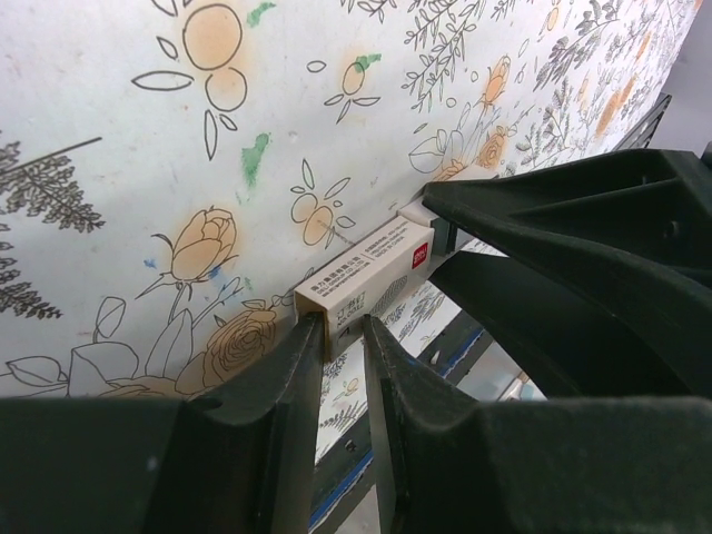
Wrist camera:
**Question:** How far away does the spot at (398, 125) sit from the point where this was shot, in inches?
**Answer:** Approx. 5.5 inches.

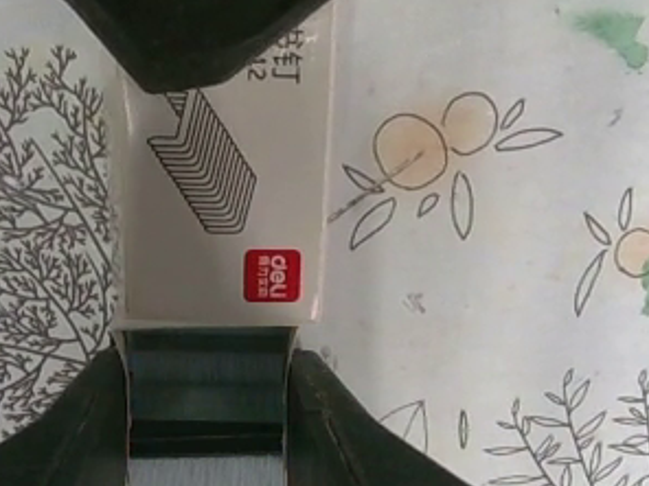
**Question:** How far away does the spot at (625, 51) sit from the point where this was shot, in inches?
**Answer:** Approx. 5.4 inches.

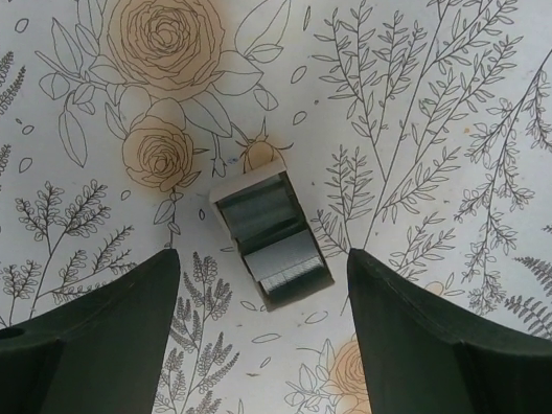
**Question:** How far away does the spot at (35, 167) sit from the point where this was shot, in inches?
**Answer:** Approx. 5.8 inches.

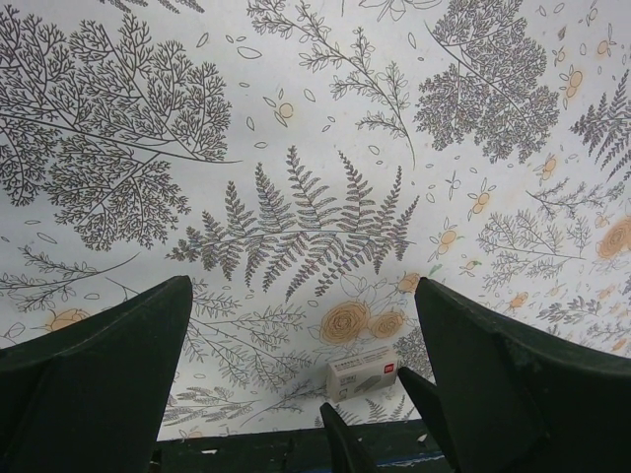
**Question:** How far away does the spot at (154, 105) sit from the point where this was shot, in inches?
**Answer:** Approx. 6.8 inches.

